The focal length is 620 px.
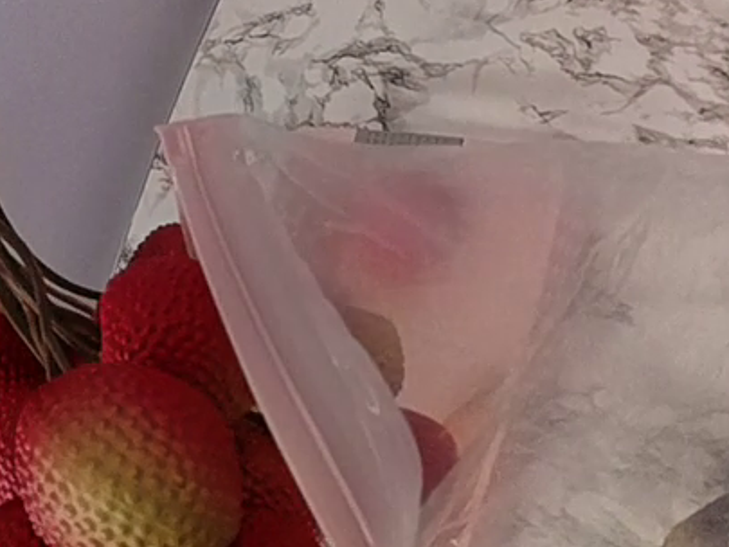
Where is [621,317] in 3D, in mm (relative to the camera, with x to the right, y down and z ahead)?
(132, 23, 301)

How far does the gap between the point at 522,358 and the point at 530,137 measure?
17.1 centimetres

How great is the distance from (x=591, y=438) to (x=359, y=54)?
1.217ft

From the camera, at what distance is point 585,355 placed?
0.301 meters

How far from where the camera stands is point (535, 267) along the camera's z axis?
1.036 feet

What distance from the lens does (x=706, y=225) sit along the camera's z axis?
0.301m

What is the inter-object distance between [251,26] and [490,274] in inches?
17.18

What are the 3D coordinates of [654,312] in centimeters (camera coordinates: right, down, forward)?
(14.9, 2.0, 29.6)

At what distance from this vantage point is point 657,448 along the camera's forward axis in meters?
0.277

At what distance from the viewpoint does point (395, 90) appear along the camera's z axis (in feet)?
1.588

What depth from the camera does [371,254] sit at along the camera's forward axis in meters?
0.322

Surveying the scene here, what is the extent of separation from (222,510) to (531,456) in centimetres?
23.5

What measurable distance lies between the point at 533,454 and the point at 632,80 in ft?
0.803

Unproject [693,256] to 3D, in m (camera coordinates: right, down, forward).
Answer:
(0.174, -0.009, 0.298)

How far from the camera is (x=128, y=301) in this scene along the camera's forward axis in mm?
116

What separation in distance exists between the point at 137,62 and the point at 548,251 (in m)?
0.587

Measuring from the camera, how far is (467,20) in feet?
1.479

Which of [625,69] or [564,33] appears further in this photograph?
[564,33]

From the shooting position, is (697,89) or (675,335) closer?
(675,335)

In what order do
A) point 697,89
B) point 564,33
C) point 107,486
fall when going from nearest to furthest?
point 107,486, point 697,89, point 564,33

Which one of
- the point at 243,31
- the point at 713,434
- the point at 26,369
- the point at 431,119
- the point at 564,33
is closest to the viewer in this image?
the point at 26,369

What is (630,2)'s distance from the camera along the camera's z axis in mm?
371

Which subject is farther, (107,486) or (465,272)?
(465,272)
